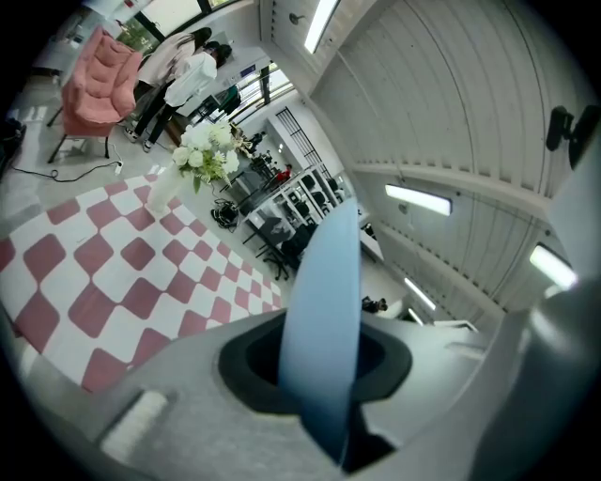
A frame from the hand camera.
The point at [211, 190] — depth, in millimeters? 2210
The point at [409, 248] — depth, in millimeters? 2980
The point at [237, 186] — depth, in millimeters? 2922
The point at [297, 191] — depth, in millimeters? 2913
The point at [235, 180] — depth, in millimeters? 2572
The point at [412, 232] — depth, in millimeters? 2811
